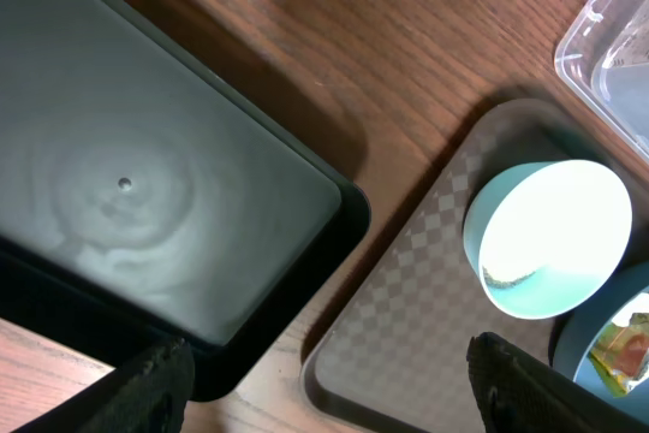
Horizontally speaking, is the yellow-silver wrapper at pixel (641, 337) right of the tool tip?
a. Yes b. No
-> a
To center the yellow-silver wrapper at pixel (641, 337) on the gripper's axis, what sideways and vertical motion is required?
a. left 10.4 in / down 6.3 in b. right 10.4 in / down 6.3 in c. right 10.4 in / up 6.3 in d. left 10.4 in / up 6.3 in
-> b
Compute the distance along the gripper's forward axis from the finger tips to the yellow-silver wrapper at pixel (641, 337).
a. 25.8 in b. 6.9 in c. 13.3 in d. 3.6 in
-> b
